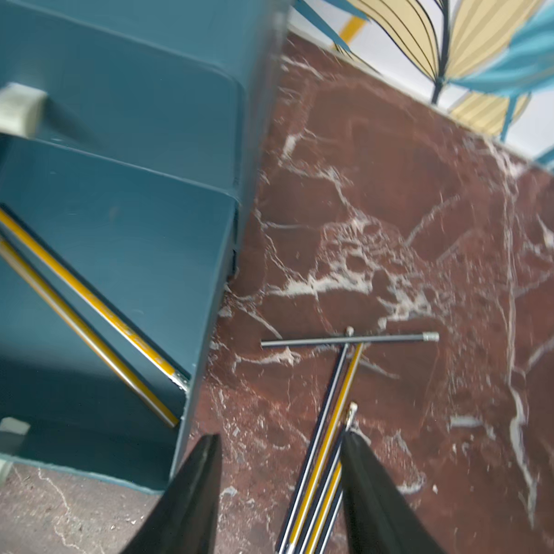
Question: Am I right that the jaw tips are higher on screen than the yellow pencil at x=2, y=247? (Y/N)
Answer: N.

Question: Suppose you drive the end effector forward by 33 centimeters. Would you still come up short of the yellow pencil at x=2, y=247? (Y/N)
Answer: N.

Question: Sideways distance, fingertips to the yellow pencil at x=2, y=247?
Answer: 19.4 centimeters left to line up with the yellow pencil at x=2, y=247.

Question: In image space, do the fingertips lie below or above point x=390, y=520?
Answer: The fingertips appear above point x=390, y=520 in the shot.

